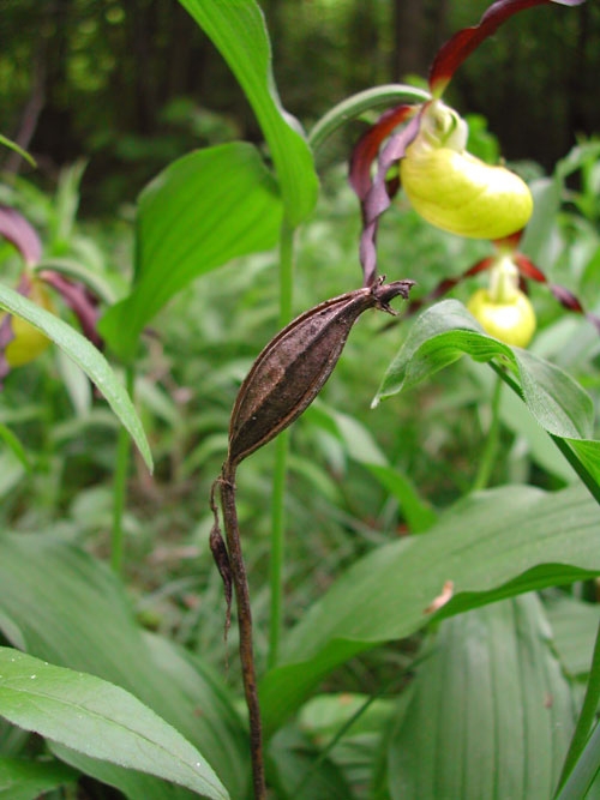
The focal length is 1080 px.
[request] how wide would u say the hairy stem at 120,486 is
Measure in cm.
[reply] About 0.3cm.
[request] From the flower stem at 279,464, how far is the maroon petal at 382,197, in cm?
[reply] About 7.2cm.
[request] How distant is the hairy stem at 120,486 from the green leaf at 195,232, in cm?
[reply] About 7.7cm.
